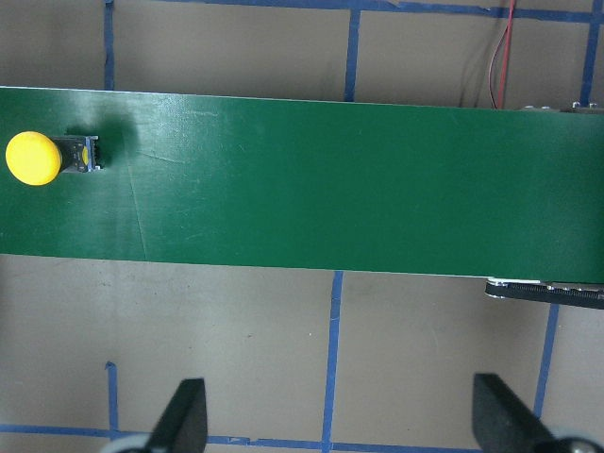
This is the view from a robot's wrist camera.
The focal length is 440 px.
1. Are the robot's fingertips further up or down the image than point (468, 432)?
The robot's fingertips are further up in the image.
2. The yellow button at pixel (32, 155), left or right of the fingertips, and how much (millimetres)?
It's 216 millimetres to the left.
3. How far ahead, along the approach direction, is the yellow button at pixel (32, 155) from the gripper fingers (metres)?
It's 0.178 metres.
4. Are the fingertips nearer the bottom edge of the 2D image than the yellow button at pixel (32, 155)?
Yes.
